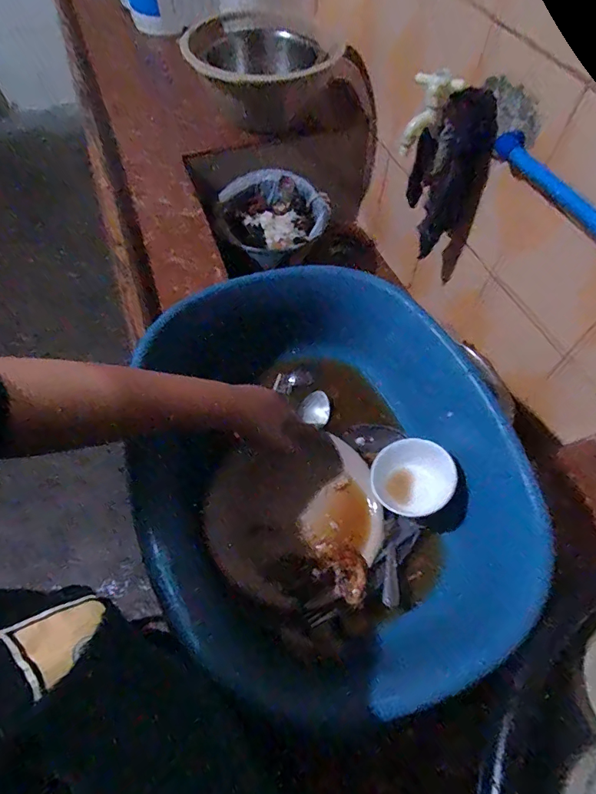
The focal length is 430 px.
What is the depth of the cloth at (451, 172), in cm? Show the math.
Endpoints: (492, 93), (418, 258)
Real span ≈ 31.0 cm
Span in the image = √((492 − 418)² + (258 − 93)²) = 181 px
Depth = focal length × real span ÷ span in the image = 430 × 31.0 ÷ 181 = 73.6 cm
